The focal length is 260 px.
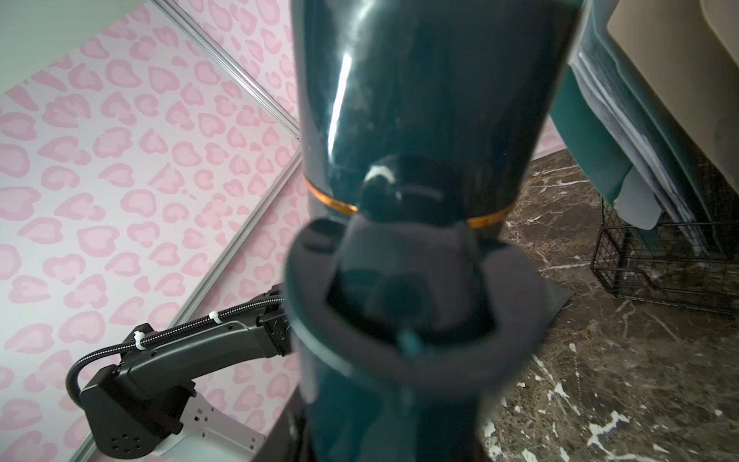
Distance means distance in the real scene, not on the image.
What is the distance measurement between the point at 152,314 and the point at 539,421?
829 millimetres

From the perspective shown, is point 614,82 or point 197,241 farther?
point 197,241

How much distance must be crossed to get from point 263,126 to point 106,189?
1.451 ft

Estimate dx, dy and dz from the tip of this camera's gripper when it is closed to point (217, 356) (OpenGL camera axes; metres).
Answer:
(-0.182, -0.090, -0.217)

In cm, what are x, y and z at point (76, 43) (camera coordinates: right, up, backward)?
(-71.3, 42.9, -63.2)

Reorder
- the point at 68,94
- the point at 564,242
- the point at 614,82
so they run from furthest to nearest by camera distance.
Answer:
the point at 68,94
the point at 564,242
the point at 614,82

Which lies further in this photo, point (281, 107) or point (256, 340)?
point (281, 107)

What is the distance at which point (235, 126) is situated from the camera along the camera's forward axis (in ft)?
2.695

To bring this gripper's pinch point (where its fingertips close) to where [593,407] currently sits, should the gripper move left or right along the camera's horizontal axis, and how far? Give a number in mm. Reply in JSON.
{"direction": "right", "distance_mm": 272}

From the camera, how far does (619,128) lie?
24.2 centimetres

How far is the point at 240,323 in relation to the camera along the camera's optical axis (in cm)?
31.2

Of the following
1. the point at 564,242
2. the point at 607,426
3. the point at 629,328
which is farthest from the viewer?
the point at 564,242

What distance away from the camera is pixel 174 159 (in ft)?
2.362

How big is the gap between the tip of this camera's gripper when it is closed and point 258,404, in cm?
84.0

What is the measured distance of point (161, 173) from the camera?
2.294 ft

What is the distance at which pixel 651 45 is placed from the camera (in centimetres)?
20.6

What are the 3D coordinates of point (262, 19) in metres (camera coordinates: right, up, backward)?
(-0.275, 0.523, -0.680)

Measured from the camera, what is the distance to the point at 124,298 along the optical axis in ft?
2.052

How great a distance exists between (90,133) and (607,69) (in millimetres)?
975

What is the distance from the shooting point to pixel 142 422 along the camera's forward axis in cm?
31.1

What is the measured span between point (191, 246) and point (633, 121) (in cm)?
88.2

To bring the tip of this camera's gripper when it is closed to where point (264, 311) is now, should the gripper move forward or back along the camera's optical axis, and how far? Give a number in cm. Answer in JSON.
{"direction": "forward", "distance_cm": 22.1}

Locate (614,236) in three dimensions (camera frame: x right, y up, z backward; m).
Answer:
(0.380, -0.006, -0.396)

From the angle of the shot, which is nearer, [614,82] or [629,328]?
[614,82]

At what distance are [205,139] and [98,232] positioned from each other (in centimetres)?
34.1

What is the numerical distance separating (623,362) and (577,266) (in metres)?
0.139

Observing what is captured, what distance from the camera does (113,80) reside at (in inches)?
26.23
